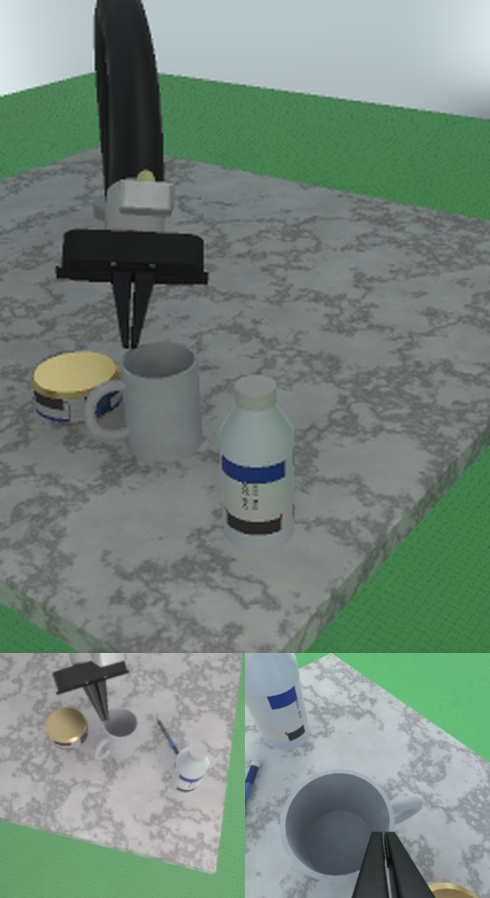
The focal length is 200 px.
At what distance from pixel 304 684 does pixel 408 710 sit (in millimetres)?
154

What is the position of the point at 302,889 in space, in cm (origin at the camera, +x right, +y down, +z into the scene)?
(-5.5, 9.7, 17.1)

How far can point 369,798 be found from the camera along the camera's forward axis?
0.151 metres

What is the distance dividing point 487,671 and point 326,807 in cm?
241.9

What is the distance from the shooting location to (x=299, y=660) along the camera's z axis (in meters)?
1.726

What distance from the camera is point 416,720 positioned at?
11.00 inches

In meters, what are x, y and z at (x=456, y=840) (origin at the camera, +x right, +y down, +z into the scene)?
(0.092, 0.067, 0.206)

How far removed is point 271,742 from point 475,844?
24.4 cm

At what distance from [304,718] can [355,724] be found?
0.070m

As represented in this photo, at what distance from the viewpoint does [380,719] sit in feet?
0.893

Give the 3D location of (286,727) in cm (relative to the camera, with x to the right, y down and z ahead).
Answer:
(-8.2, -4.9, 20.2)

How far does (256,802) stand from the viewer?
0.200m

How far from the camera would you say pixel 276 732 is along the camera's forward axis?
20.6 cm

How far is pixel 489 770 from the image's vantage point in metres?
0.254

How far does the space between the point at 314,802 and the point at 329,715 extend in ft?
0.484

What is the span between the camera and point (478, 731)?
1.584m

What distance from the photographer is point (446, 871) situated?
19.1cm

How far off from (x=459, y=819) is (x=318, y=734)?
191 mm
